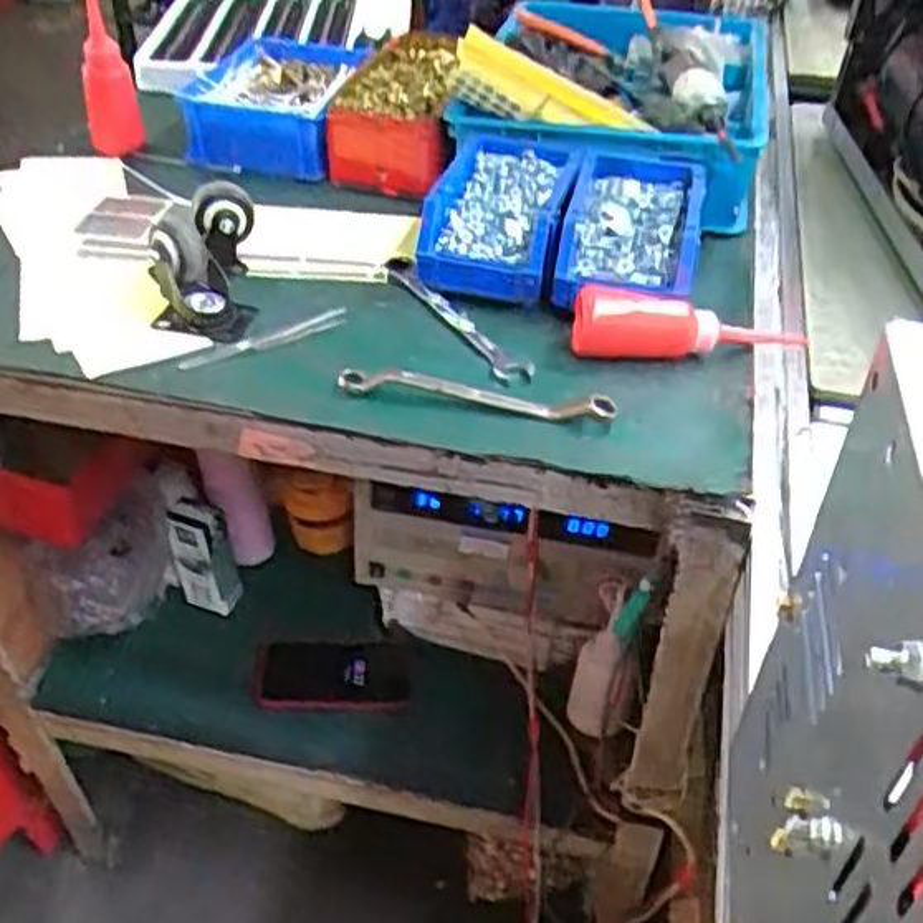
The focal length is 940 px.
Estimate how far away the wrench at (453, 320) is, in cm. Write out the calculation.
Opposite edges: (386, 264), (528, 381)
True size across the view: about 13.4 cm
Size in pixels = sqrt((528 - 386)^2 + (381 - 264)^2) = 184 px
Distance from the camera = focal length * true size / size in pixels = 940 * 13.4 / 184 = 68.5 cm
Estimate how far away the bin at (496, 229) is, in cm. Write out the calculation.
Opposite edges: (514, 139), (468, 296)
True size across the view: about 13.0 cm
Size in pixels = sqrt((514 - 468)^2 + (296 - 139)^2) = 164 px
Distance from the camera = focal length * true size / size in pixels = 940 * 13.0 / 164 = 74.5 cm
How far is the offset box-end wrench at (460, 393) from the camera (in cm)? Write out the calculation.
Opposite edges: (336, 379), (616, 413)
True size across the view: about 18.6 cm
Size in pixels = sqrt((616 - 336)^2 + (413 - 379)^2) = 282 px
Distance from the camera = focal length * true size / size in pixels = 940 * 18.6 / 282 = 62.0 cm
